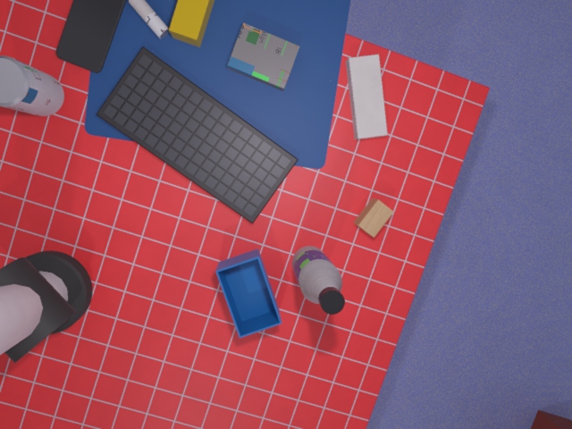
Q: Check whether the box seen at (263, 56) lies at a greater depth than the bottle seen at (318, 279).
Options: Yes | No
A: Yes
Q: Say whether the surface at (209, 109) sits closer to the lens than the surface at (409, 342) does.
Options: Yes | No
A: Yes
Q: I'm checking: the keyboard seen at (197, 135) further than 30 cm from the camera?
Options: No | Yes
A: Yes
Q: what's the real distance the box seen at (263, 56) to the bin seen at (248, 293)
Options: 17.6 cm | 38.6 cm
A: 38.6 cm
Q: What distance is the bin seen at (248, 293) from the camera at?
Options: 136.1 cm | 77.5 cm | 239.0 cm
A: 77.5 cm
Q: What's the distance between the keyboard seen at (197, 135) and the bottle seen at (318, 279)?
Options: 245.2 cm | 61.5 cm | 122.8 cm | 30.8 cm
A: 30.8 cm
Q: Looking at this photo, what's the depth of the surface at (204, 20)?
Options: 201.0 cm | 69.6 cm | 118.3 cm | 341.7 cm
A: 69.6 cm
Q: Where along the depth axis is the surface at (251, 53), counting from the camera?
Options: 35.7 cm | 71.2 cm
A: 71.2 cm
